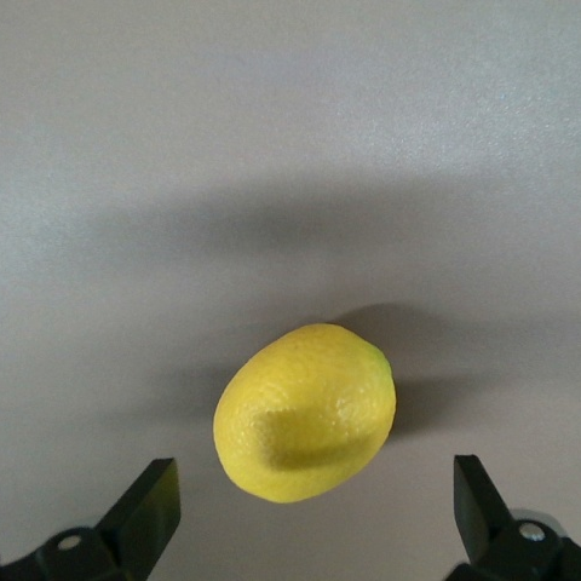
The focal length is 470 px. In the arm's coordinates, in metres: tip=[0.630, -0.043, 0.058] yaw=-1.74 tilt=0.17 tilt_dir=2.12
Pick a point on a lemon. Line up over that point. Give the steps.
Lemon: pixel (303, 418)
Spot straight below the gripper: (320, 453)
Offset right in the picture ≈ -0.006 m
Offset up in the picture ≈ 0.013 m
Picture right, in the arm's axes = (cos(yaw), sin(yaw)) = (cos(-1.74), sin(-1.74)) = (-0.168, -0.986)
Picture up, in the arm's axes = (-sin(yaw), cos(yaw)) = (0.986, -0.168)
Move = offset right × picture right + offset up × picture up = -0.006 × (-0.168, -0.986) + 0.013 × (0.986, -0.168) = (0.014, 0.004) m
New position = tip + move = (0.630, -0.043) + (0.014, 0.004) = (0.644, -0.039) m
Length of the move = √(0.014² + 0.004²) = 0.015 m
Lined up already (within 0.02 m)? 0.015 < 0.02, so yes
